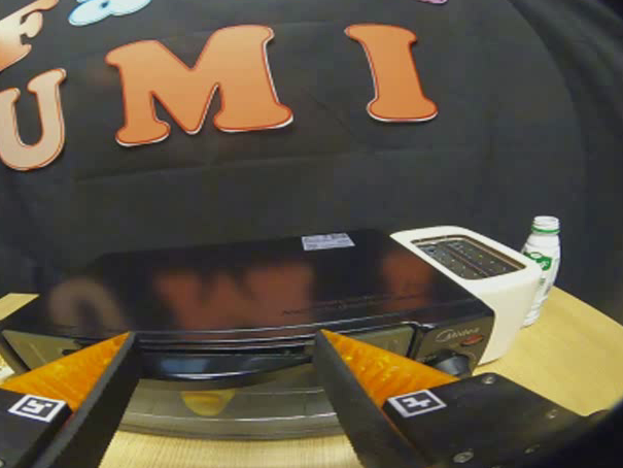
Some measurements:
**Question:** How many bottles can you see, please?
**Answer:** One bottle

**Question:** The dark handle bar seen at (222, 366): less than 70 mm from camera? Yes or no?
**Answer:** no

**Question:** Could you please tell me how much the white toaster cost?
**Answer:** I can't tell the toaster's price from this photo.

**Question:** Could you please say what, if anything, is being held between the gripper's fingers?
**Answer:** Nothing is being held

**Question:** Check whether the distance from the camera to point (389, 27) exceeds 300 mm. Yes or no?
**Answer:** yes

